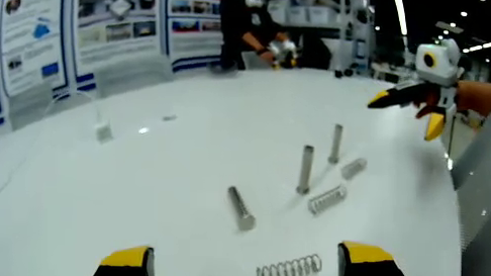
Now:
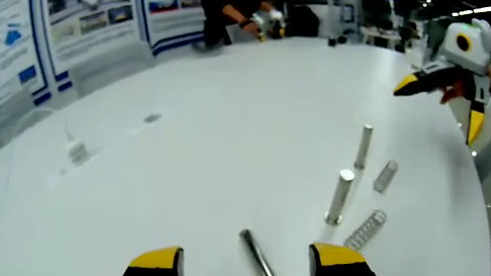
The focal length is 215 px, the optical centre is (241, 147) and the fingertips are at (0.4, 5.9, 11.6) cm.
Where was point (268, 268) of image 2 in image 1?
[245, 207]
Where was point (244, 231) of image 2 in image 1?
[231, 187]
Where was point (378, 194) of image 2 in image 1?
[345, 180]
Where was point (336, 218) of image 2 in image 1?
[306, 190]
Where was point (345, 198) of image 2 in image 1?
[310, 170]
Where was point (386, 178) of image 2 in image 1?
[354, 169]
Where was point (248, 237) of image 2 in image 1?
[234, 189]
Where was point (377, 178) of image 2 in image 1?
[344, 167]
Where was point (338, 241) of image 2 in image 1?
[304, 204]
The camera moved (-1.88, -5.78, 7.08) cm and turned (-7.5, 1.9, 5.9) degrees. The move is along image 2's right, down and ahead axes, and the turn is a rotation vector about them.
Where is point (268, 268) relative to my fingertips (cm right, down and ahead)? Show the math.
Same point in image 1: (245, 207)
Lens distortion: too large to triangulate
Depth by eye ≈ 14.2 cm
Right of the camera ≈ 2.0 cm
Down from the camera ≈ 9.1 cm
From the fingertips = (right, down, depth) − fingertips = (2.0, 9.1, 14.2) − (0.4, 5.9, 11.6) = (1.6, 3.2, 2.6) cm
If I closed now, would that point be between the fingertips? no
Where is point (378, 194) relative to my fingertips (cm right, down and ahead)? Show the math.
Same point in image 1: (345, 180)
Lens distortion: too large to triangulate
Depth by eye ≈ 19.9 cm
Right of the camera ≈ 15.2 cm
Down from the camera ≈ 5.3 cm
From the fingertips = (right, down, depth) − fingertips = (15.2, 5.3, 19.9) − (0.4, 5.9, 11.6) = (14.8, -0.6, 8.3) cm
If I closed now, would that point be between the fingertips? no
